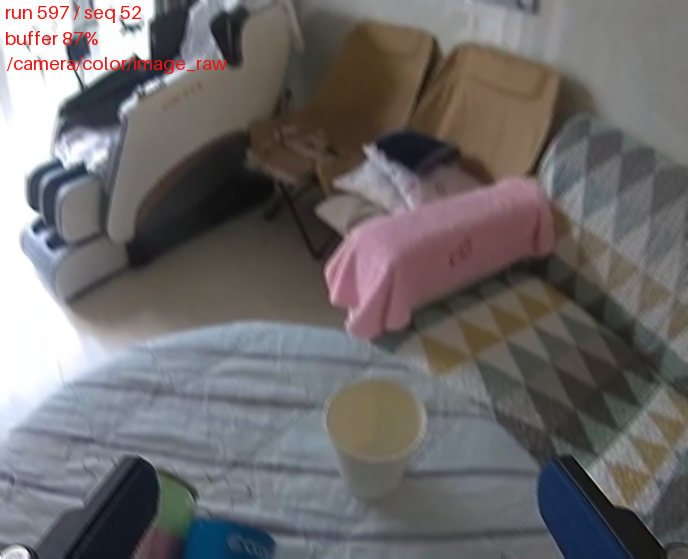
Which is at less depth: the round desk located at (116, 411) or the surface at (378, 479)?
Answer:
The surface at (378, 479)
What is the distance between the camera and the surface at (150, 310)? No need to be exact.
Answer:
About 5 feet
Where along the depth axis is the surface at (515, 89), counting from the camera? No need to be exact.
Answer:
About 4 feet
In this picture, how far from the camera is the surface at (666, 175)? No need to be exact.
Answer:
About 3 feet
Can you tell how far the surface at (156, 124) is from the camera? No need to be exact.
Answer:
About 5 feet
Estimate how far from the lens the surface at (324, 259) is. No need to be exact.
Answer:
About 6 feet
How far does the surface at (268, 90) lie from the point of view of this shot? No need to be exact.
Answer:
About 6 feet
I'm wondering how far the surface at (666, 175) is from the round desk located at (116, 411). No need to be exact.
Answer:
About 4 feet
